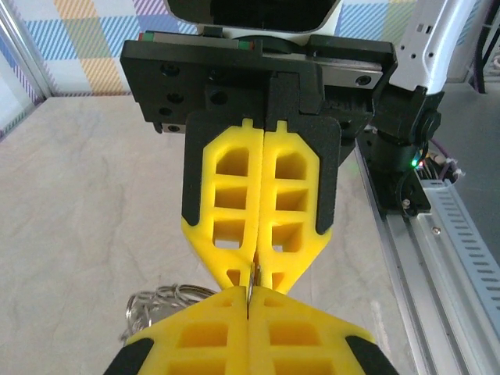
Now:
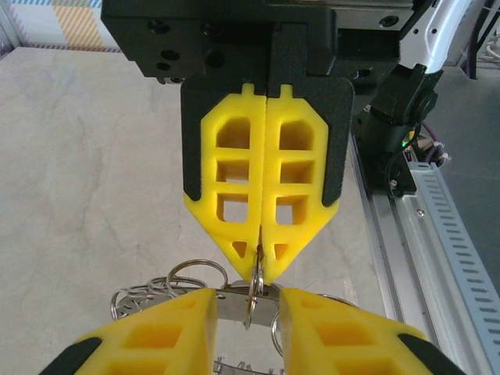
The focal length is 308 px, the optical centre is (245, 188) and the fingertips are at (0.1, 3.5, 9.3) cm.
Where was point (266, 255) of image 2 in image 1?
[261, 283]
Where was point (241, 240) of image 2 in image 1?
[235, 267]
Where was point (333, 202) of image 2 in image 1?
[326, 230]
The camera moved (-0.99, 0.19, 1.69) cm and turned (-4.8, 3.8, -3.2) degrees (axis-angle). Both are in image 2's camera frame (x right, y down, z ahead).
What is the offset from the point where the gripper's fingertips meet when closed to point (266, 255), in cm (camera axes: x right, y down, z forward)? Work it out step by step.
Same point in image 1: (261, 283)
Lens distortion: small
Corrected for the turn = (261, 283) rotated by (4.8, -3.8, 3.2) degrees = (236, 255)
Shift in x = 236 - 266 = -30 px
Pixels from centre = 236 - 245 = -9 px
Depth = (focal length * move right - pixels from centre * move ahead) / shift = (308 * (-0.99) - (-9) * 1.69) / (-30) = (-304.92 - (-15.21)) / (-30) = -289.71 / (-30) = 9.7 cm
Right of the camera = (x - centre x) * depth / focal length = (266 - 245) * 9.7 / 308 = 0.7 cm
Down from the camera = (y - centre y) * depth / focal length = (255 - 188) * 9.7 / 308 = 2.1 cm
Offset = (right, down, depth) - fingertips = (0.7, 2.1, 9.7) - (0.1, 3.5, 9.3) = (0.6, -1.4, 0.4) cm
Between the fingers? maybe
